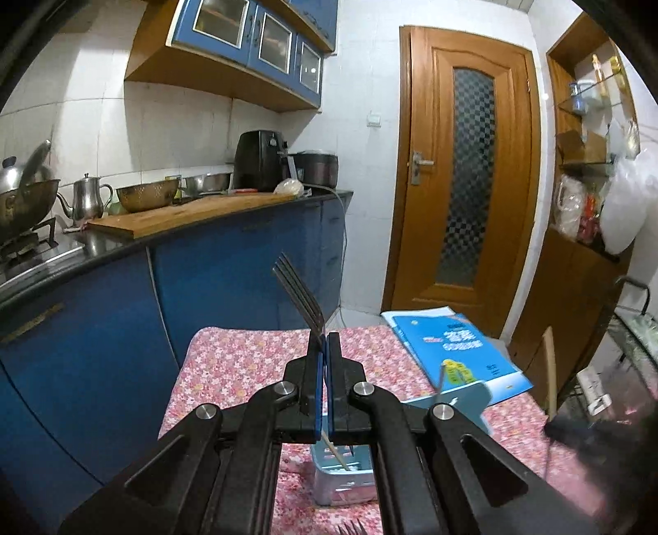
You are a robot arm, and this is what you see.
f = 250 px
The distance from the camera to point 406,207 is 126.8 centimeters.
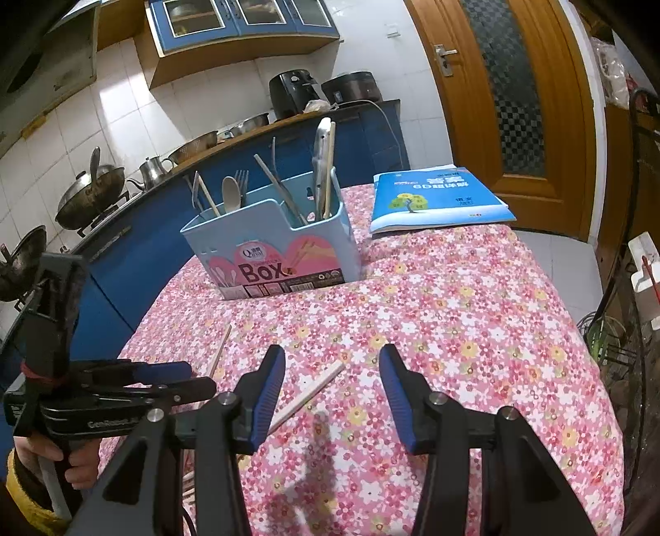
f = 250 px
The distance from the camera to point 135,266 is 53.5 centimeters.
